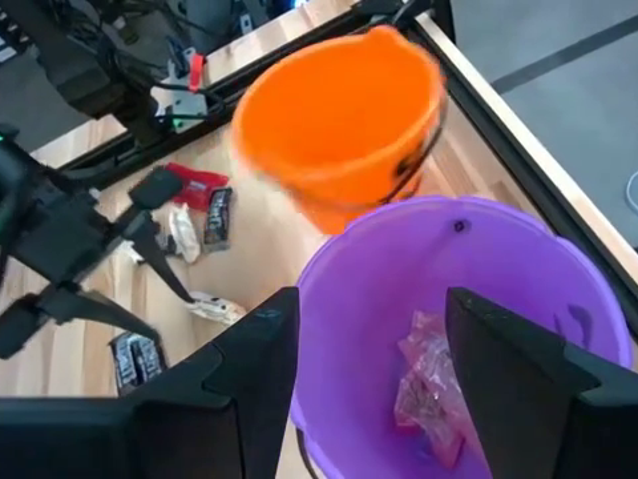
Prompt: If I'm looking through this camera, how far away is the round purple plastic bucket at pixel (380,273) (centimetres)? Return JSON.
Response: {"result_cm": 31}

